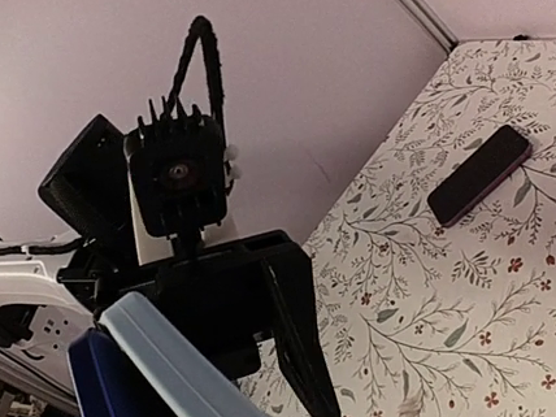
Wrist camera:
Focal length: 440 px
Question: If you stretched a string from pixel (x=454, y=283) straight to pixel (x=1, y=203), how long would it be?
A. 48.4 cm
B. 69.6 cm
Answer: B.

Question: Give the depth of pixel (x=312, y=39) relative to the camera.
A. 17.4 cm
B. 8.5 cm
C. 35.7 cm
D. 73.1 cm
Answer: D.

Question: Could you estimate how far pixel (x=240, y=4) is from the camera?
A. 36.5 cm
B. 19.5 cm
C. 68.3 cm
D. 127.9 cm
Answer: C.

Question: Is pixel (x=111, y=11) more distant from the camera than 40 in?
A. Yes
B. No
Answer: B.

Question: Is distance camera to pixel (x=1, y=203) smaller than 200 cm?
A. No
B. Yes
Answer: B.

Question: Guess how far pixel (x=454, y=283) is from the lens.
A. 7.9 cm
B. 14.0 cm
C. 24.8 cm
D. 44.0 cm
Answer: D.

